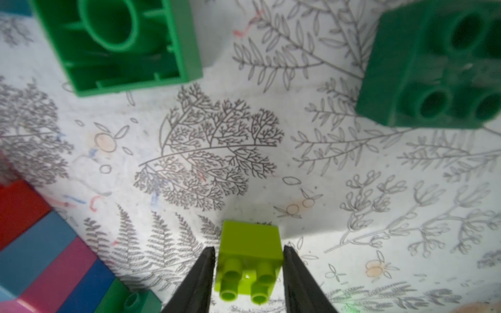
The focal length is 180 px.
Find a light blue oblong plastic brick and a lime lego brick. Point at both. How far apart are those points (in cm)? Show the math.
Light blue oblong plastic brick: at (47, 247), depth ≈ 9.0 cm
Lime lego brick: at (251, 256), depth ≈ 8.4 cm
Difference across the image ≈ 10.5 cm
Depth difference = 9.0 - 8.4 = 0.6 cm
Straight-line distance = √(difference across the image² + depth difference²) = √(10.5² + 0.6²) = 10.5 cm
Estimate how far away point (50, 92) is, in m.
0.07
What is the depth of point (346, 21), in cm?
6.0
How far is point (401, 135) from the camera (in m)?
0.08
